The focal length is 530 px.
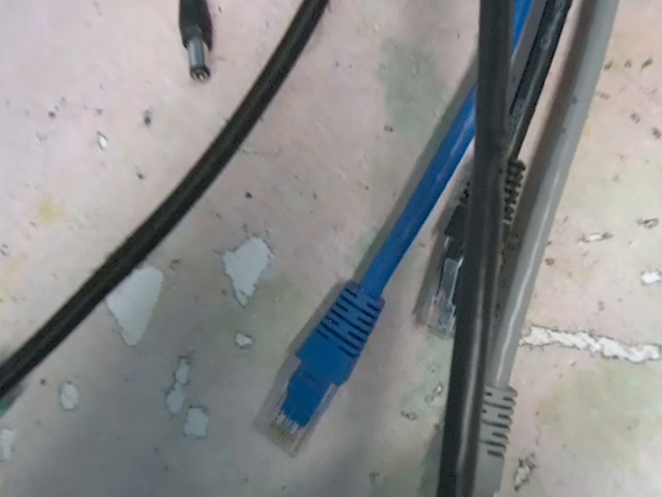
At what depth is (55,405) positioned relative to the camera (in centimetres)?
17.4

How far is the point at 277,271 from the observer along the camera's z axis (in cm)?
15.4

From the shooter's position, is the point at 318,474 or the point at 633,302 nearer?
the point at 633,302

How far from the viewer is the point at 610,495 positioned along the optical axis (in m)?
0.115

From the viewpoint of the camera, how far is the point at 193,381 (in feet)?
0.521

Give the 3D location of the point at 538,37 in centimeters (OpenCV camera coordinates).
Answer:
(5.2, -4.9, 12.5)

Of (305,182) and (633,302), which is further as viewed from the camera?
(305,182)

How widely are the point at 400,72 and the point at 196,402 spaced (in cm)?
10.2

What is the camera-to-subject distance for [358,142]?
0.150 m

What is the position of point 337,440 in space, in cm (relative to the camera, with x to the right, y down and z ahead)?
(0.3, 4.7, 14.1)

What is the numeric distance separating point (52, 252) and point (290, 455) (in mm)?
94

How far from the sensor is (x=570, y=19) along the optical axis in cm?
13.1

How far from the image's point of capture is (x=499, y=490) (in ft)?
0.408

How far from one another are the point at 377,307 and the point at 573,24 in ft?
0.282

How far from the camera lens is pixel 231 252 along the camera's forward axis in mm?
160

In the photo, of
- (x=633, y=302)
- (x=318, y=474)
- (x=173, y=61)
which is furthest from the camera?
(x=173, y=61)

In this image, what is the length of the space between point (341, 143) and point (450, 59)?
0.037m
